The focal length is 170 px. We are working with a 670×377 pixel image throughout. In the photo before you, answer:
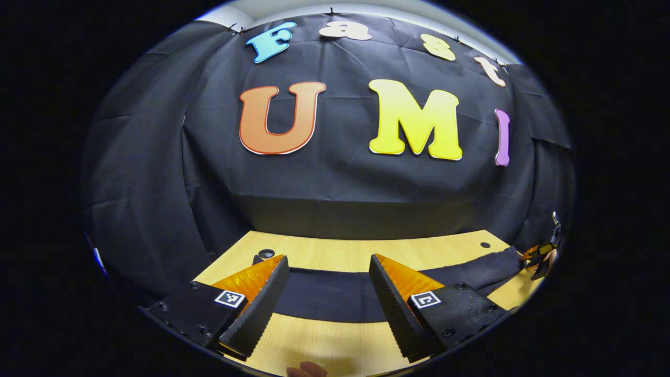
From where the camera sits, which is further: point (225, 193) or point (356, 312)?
point (225, 193)

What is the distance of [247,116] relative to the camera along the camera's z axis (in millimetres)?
479

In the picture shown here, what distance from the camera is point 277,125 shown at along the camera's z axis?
1.583 ft

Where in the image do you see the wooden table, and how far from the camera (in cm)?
(361,251), 52.2 cm

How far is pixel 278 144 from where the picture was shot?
1.615 feet

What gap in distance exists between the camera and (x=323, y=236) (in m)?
0.602

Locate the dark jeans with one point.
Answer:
(335, 298)

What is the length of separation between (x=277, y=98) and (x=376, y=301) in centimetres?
71.7

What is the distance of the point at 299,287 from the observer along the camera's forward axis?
1.073 feet

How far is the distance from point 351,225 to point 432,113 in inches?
20.97

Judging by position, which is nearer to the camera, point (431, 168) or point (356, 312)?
point (356, 312)

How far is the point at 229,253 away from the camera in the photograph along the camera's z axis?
435 mm

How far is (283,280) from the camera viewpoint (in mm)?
122

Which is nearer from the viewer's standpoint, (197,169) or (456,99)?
(456,99)

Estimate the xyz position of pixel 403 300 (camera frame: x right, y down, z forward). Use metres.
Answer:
(0.039, 0.070, 0.070)

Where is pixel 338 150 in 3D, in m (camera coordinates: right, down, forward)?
(0.012, -0.145, 0.490)

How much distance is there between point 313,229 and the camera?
0.586 meters

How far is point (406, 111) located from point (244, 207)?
0.688 meters

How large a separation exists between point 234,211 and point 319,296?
0.505 m
